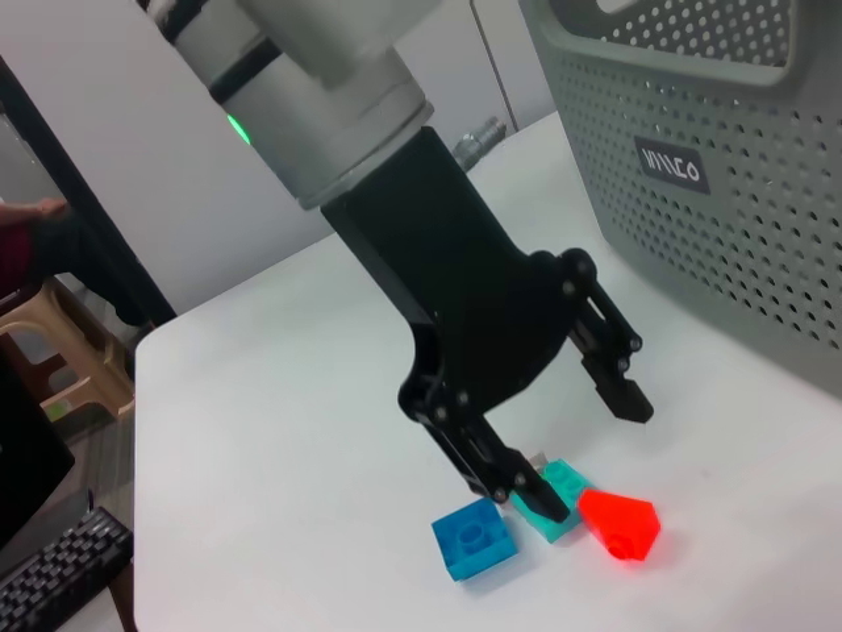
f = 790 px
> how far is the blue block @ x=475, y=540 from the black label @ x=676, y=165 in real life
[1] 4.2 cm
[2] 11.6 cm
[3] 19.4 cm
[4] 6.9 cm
3
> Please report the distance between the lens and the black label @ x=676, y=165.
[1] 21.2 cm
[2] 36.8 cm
2
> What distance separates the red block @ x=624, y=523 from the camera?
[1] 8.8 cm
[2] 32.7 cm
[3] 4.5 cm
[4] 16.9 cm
2
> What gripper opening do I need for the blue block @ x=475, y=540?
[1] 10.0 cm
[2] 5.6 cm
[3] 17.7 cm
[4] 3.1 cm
4
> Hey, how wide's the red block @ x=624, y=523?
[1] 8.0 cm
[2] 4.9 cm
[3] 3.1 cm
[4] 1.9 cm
3
